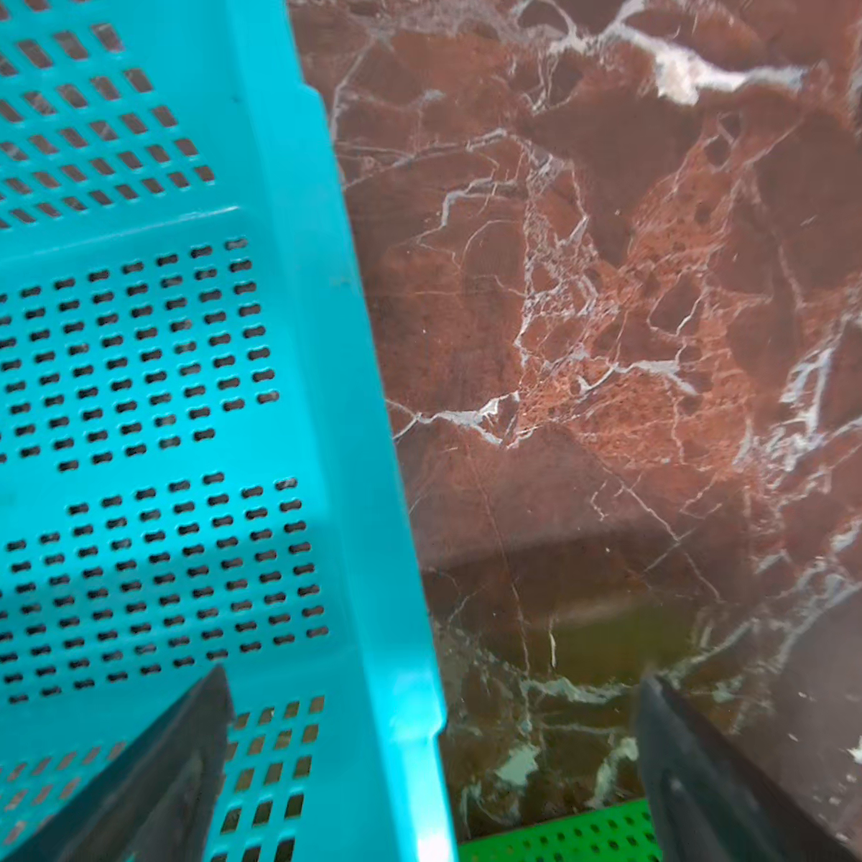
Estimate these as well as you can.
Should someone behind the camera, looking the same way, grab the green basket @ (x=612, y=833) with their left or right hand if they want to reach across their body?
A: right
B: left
B: left
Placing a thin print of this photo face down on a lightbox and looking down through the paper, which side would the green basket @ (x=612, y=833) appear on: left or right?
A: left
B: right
A: left
